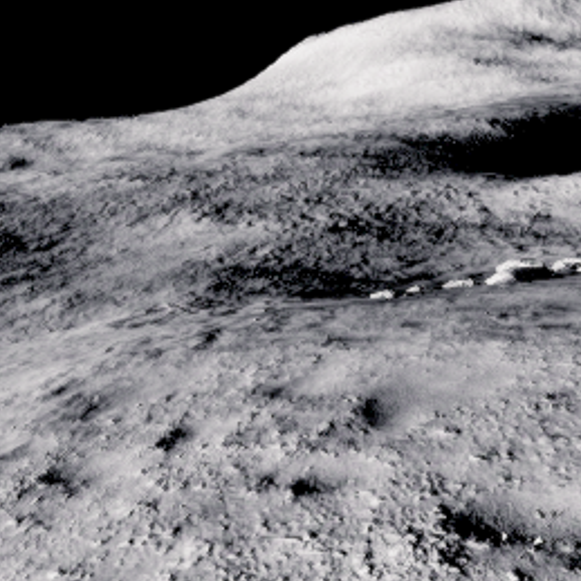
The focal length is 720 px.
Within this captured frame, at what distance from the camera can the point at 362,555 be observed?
3.68 metres

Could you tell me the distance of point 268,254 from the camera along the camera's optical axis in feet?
147

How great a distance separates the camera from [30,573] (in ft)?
15.1

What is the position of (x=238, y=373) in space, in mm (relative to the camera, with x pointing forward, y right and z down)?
(8724, -588, 960)

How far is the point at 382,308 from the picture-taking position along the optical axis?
40.8 feet

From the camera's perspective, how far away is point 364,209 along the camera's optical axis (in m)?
57.7

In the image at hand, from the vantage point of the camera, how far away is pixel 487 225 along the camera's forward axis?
153ft

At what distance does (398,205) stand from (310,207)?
27.4 feet

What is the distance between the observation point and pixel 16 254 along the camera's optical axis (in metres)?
58.7

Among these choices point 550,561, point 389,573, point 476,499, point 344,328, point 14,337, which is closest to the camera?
point 550,561

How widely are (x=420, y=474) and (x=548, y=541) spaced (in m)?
1.17

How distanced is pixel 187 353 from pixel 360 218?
1751 inches

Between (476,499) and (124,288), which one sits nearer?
(476,499)

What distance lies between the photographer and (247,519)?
450cm

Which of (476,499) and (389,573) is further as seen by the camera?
(476,499)

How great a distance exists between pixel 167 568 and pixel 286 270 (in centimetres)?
3473

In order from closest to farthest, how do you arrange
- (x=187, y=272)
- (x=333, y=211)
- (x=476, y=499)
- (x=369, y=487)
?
(x=476, y=499) < (x=369, y=487) < (x=187, y=272) < (x=333, y=211)

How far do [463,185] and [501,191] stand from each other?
6.41 metres

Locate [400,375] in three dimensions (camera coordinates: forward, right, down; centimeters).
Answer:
(686, 106, 79)

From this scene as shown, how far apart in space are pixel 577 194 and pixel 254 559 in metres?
51.6

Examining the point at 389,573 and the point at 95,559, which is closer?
the point at 389,573

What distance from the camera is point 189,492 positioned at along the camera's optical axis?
523 centimetres

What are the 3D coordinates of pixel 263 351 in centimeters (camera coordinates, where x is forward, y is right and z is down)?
(969, -33, 77)
